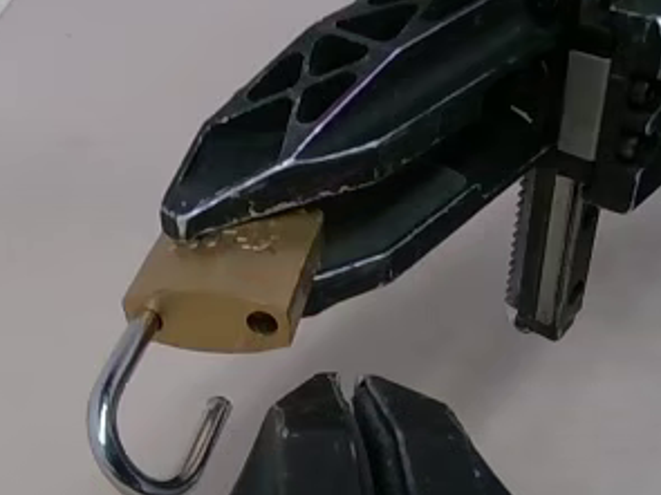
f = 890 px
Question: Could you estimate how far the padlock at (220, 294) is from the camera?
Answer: 12 centimetres.

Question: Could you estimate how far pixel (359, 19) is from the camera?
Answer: 14 centimetres.

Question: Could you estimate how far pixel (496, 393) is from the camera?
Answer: 29 centimetres.

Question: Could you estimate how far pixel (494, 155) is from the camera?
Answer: 15 centimetres.

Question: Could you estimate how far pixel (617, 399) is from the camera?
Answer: 29 centimetres.

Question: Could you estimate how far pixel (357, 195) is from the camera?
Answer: 14 centimetres.

